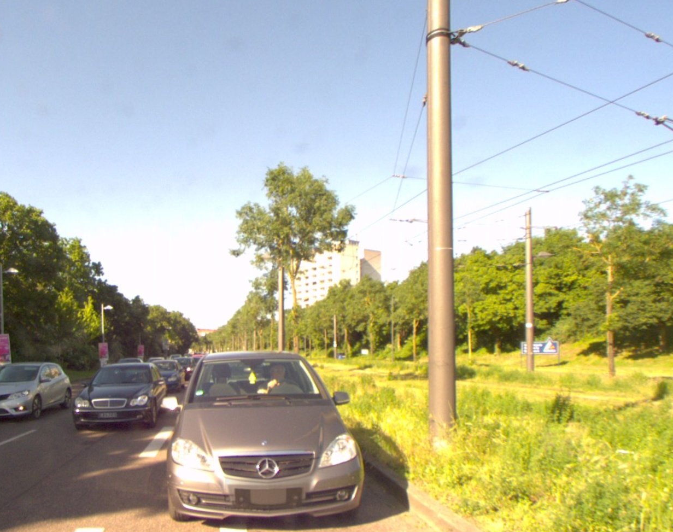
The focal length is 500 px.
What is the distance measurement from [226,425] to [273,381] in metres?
1.51

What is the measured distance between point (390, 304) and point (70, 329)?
30018 millimetres

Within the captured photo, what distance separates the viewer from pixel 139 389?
10152mm

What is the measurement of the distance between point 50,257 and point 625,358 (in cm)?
4077

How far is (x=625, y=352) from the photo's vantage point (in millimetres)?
43416

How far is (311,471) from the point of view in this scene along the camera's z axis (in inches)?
156

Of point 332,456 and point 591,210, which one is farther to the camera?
point 591,210

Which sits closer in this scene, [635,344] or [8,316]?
[8,316]

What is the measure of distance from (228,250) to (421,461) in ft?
52.5

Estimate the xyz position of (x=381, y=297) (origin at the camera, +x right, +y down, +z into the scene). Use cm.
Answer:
(361, 315, 5015)

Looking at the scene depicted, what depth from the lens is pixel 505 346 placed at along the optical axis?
57.0 meters

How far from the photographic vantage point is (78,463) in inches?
264

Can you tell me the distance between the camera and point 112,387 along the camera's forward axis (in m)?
11.2

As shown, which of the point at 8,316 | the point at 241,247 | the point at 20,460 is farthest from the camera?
the point at 8,316

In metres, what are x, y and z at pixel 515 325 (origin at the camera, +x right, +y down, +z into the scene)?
(15.75, 5.95, 52.24)

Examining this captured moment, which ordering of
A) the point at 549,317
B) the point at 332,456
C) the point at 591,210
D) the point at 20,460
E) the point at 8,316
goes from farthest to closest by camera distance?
the point at 549,317, the point at 8,316, the point at 591,210, the point at 20,460, the point at 332,456

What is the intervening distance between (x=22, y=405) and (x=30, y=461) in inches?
180

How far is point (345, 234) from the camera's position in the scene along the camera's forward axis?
59.4ft

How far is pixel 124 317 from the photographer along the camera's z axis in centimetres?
5404

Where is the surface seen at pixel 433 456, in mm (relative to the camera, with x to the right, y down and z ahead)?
(1149, 2357, 6359)

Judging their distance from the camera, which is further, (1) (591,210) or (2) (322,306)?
(2) (322,306)

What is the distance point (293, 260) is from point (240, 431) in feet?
50.8

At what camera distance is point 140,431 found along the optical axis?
32.3ft
